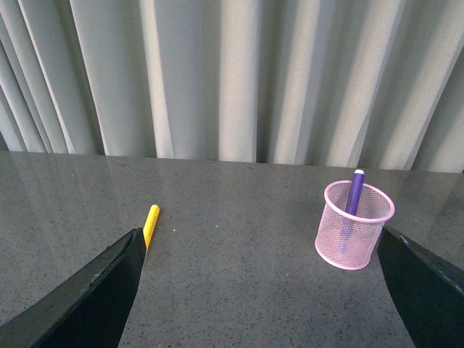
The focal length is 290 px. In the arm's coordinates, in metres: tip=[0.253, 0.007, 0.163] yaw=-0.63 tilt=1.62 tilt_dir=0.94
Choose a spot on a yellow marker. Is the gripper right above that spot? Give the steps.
Yellow marker: pixel (148, 228)
Spot straight below the gripper: below the image
Offset right in the image ≈ -0.130 m
Offset up in the image ≈ 0.282 m
Image right, in the arm's axes = (cos(yaw), sin(yaw)) = (cos(-0.63), sin(-0.63)) = (0.808, -0.589)
Image up, in the arm's axes = (-sin(yaw), cos(yaw)) = (0.589, 0.808)
Move = offset right * image right + offset up * image up = -0.130 * (0.808, -0.589) + 0.282 * (0.589, 0.808) = (0.061, 0.304) m
Goal = tip + move = (0.253, 0.007) + (0.061, 0.304) = (0.314, 0.311) m
Distance to move = sqrt(0.061^2 + 0.304^2) = 0.310 m
Lined up (within 0.02 m)? 0.310 >= 0.02, so no
